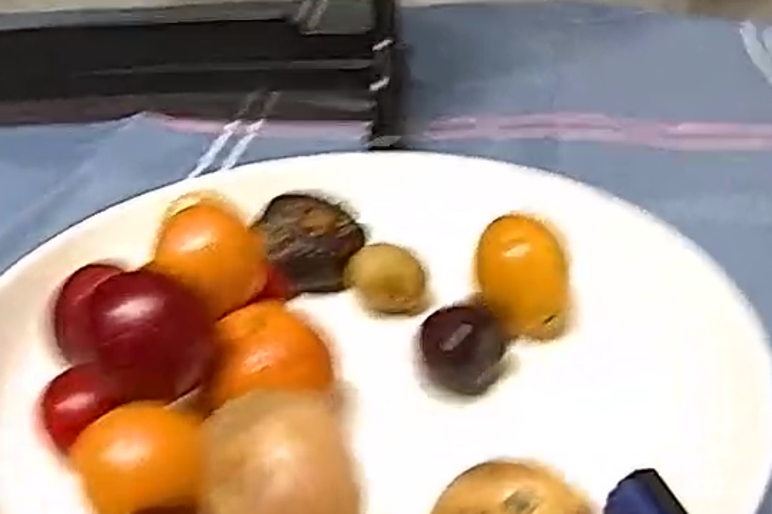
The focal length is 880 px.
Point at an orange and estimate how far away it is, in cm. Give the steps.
Location: (208, 246)
Edge pixels: (167, 217), (258, 289)
Size in pixels = √((258 - 167)² + (289 - 217)²) = 116 px
Real size ≈ 3.6 cm
Depth = focal length · real size / size in pixels = 880 · 3.6 / 116 = 27.3 cm
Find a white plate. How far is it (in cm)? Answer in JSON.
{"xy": [662, 377], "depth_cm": 25.5}
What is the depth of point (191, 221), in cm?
27.0
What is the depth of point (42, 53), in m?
0.488
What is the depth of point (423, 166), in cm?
35.6
